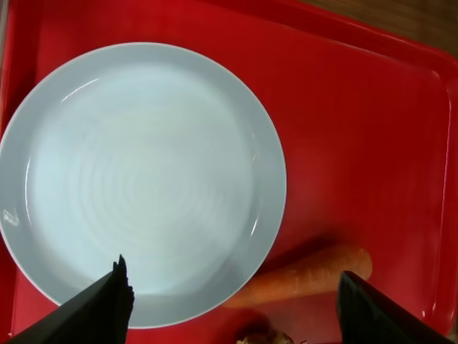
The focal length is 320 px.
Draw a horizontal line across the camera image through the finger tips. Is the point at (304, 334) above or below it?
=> The point at (304, 334) appears below the finger tips in the camera image.
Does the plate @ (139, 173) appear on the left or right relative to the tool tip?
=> Looks like left.
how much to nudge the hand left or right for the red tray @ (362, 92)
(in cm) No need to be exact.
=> Approximately 12 cm to the right.
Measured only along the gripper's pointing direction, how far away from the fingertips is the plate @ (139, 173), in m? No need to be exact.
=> 0.13 m in the pointing direction.
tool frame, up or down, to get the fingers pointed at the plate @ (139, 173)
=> Move the gripper down.
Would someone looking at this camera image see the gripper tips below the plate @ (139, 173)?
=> Yes.
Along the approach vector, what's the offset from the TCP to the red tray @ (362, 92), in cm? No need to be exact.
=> Around 22 cm to go.
